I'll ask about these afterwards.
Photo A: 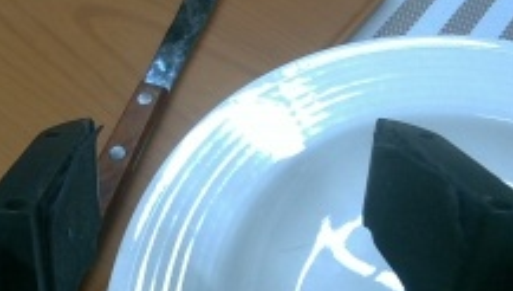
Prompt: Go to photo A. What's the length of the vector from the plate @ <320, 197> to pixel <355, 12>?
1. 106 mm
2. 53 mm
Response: 1

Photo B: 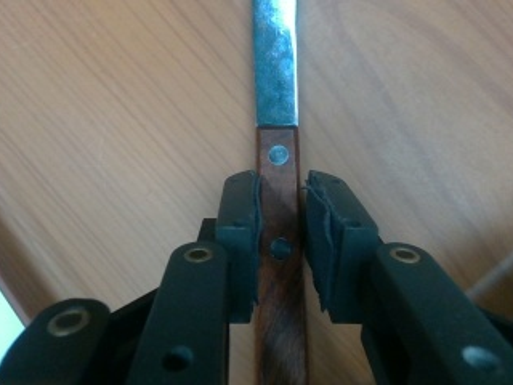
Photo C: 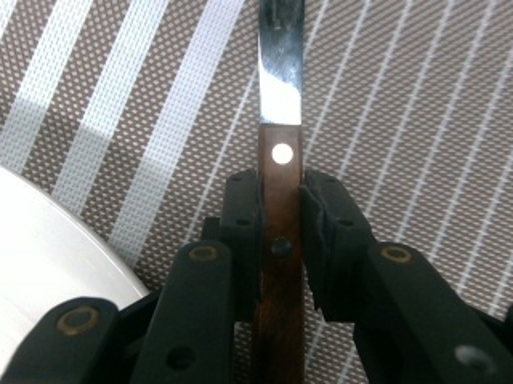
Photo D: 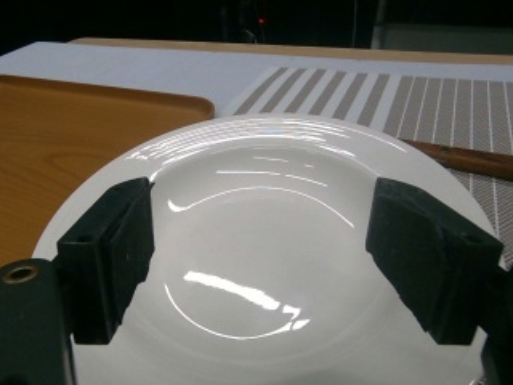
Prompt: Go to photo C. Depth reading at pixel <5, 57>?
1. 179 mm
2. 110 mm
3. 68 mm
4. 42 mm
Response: 2

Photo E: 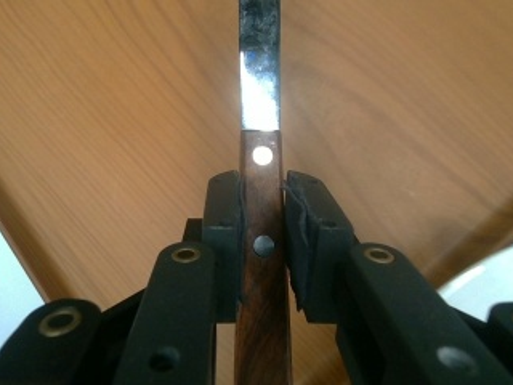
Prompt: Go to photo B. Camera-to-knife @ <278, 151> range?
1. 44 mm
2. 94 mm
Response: 2

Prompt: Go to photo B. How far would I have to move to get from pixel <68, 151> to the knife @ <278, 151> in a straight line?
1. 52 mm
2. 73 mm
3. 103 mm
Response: 2

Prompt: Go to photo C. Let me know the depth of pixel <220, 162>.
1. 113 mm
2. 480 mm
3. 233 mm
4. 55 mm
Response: 1

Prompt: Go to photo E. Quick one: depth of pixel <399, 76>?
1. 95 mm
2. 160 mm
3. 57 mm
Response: 2

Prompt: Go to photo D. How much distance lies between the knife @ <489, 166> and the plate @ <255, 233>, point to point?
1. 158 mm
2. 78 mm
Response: 1

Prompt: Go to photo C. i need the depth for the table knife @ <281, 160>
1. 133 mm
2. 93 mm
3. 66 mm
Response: 2

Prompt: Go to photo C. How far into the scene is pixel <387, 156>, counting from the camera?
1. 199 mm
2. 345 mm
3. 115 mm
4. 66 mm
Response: 3

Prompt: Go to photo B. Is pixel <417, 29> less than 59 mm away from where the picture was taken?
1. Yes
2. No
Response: 2

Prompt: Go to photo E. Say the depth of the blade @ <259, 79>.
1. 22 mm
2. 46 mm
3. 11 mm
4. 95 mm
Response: 4

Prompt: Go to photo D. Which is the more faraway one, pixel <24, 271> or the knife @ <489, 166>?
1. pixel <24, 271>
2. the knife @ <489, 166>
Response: 2

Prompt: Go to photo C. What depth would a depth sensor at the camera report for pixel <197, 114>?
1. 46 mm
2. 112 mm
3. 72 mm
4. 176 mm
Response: 2

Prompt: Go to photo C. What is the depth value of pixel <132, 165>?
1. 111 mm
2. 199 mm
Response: 1

